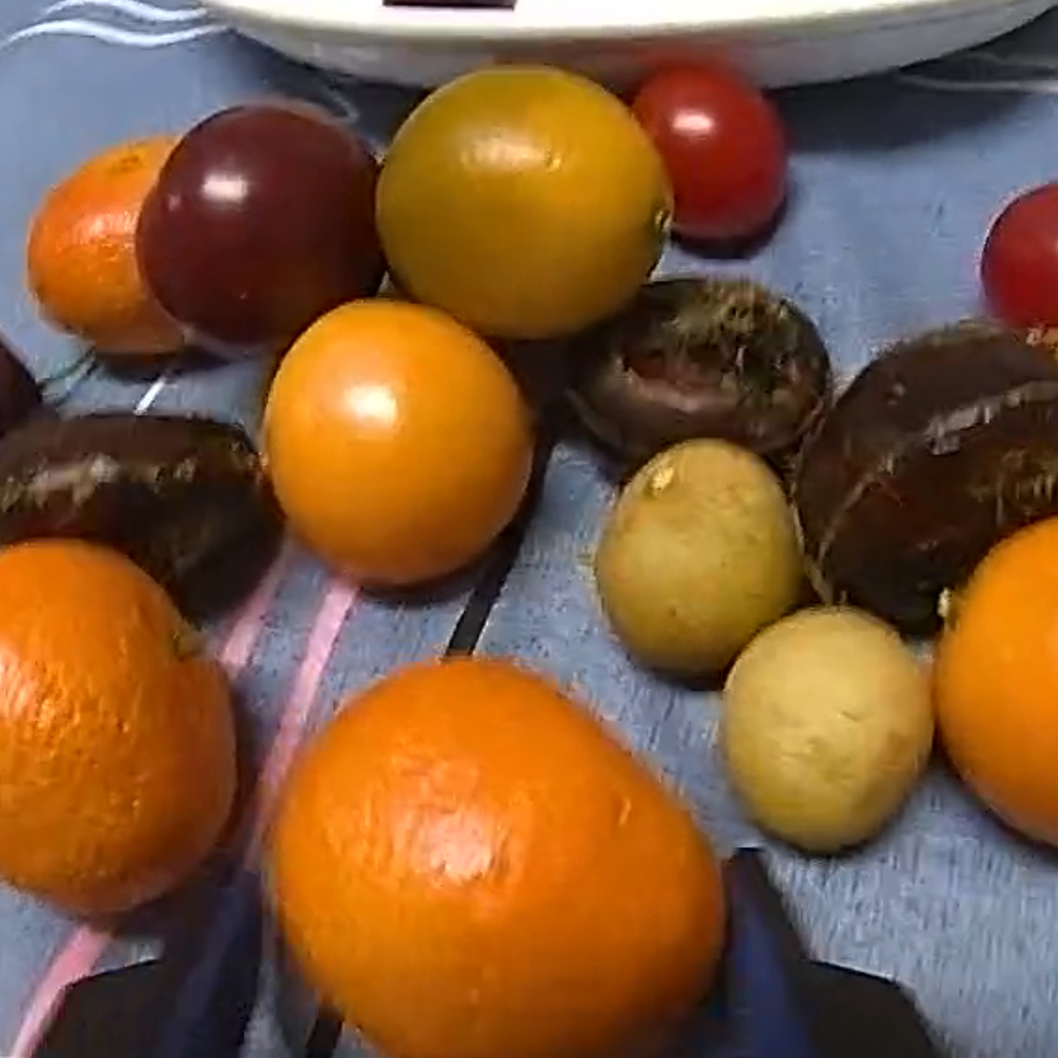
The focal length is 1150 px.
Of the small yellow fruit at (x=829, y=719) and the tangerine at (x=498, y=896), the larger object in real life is the tangerine.
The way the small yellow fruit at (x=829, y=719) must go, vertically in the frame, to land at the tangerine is down.
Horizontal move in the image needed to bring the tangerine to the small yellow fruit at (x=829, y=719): right.
